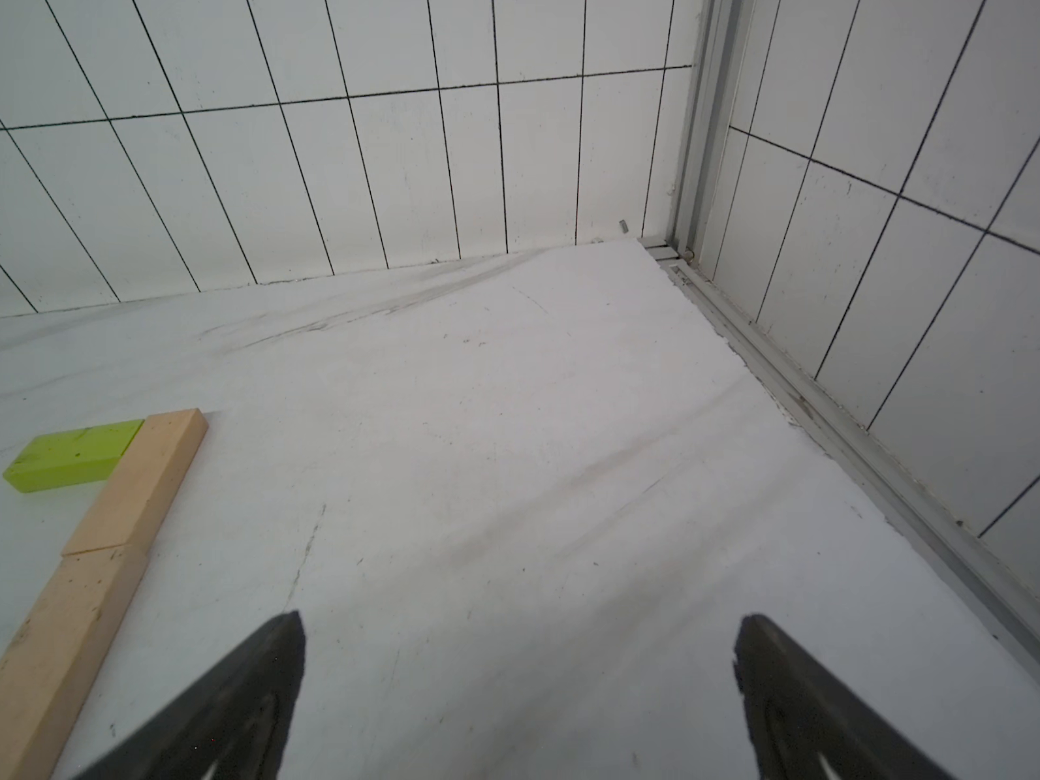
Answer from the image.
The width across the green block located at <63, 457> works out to 3.1 centimetres.
